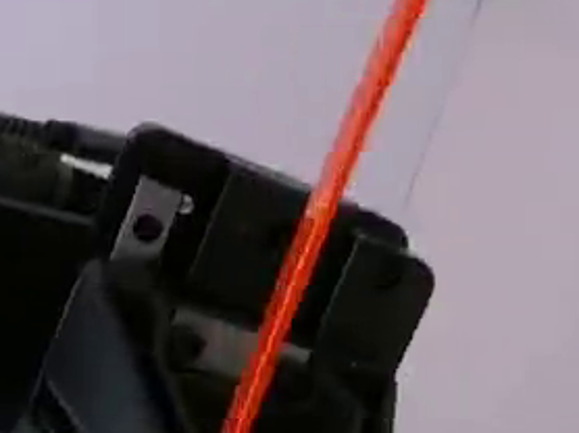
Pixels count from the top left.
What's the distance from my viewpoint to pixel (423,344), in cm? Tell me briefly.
The range from the camera to pixel (423,344) is 76.7cm.
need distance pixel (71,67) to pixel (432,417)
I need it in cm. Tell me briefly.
Between pixel (71,67) and pixel (432,417), the distance is 47.1cm.
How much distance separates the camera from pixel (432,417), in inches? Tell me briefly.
Pixel (432,417) has a depth from the camera of 28.1in.
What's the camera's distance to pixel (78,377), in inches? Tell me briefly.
The depth of pixel (78,377) is 5.5in.
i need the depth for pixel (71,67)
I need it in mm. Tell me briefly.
Pixel (71,67) has a depth from the camera of 791mm.
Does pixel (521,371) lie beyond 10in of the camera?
yes
